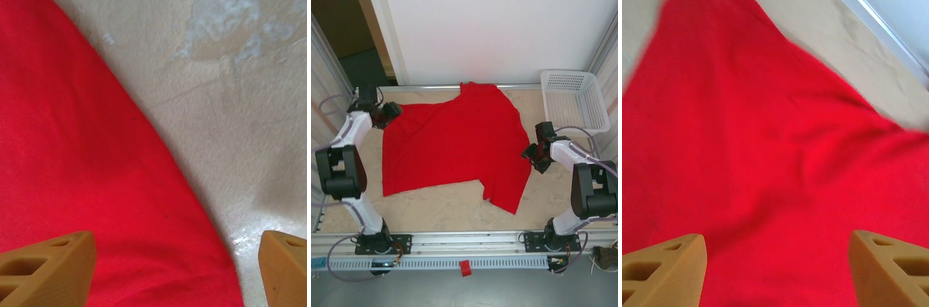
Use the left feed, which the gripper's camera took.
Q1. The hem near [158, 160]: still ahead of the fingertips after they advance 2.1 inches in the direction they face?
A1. No

